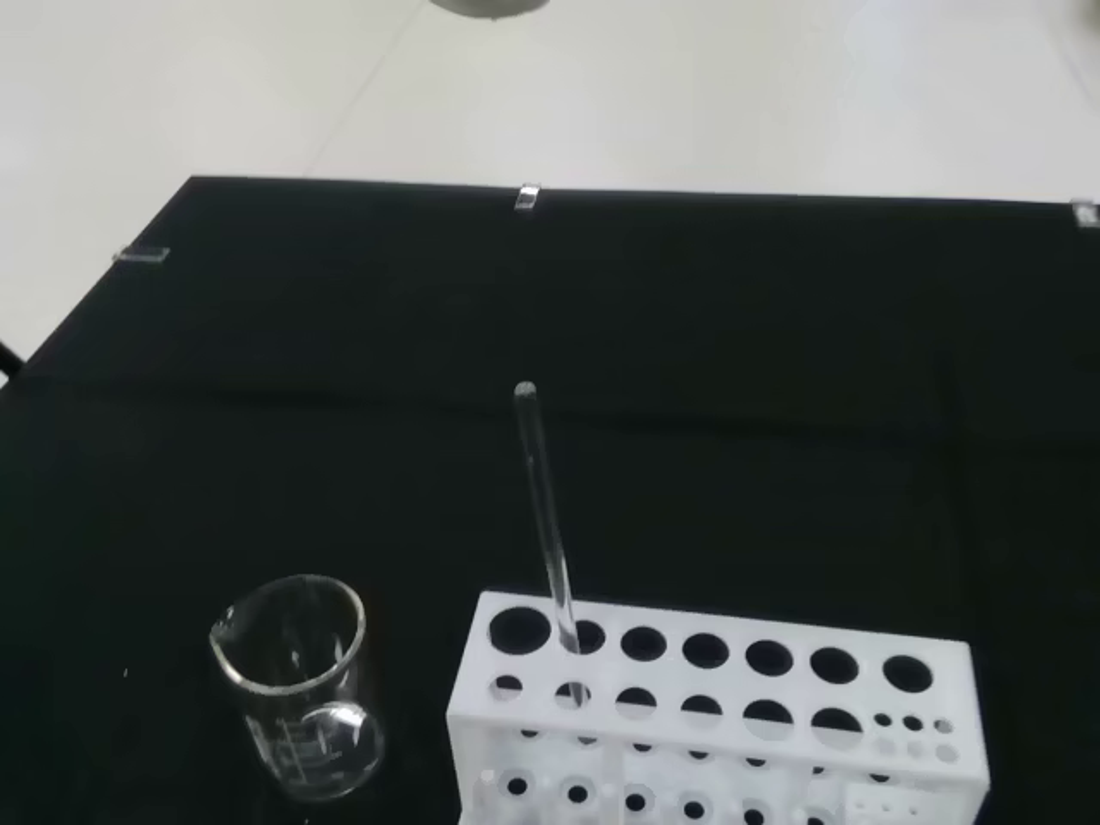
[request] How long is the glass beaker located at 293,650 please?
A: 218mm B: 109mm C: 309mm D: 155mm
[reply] B
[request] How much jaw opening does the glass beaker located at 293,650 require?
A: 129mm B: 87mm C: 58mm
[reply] C
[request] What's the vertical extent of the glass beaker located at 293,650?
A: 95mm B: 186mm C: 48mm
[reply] A
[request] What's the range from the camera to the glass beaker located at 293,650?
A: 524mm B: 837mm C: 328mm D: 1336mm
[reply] A
